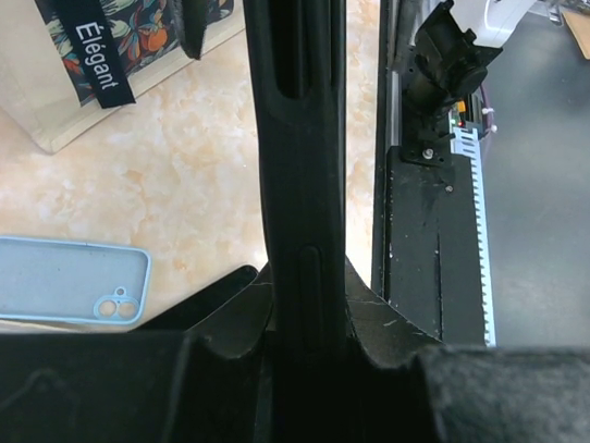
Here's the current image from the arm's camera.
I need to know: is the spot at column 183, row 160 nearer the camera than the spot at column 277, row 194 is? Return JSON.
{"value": false}
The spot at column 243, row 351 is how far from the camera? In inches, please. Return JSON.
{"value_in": 2.6}
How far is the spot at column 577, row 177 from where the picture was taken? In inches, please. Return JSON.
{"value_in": 23.1}
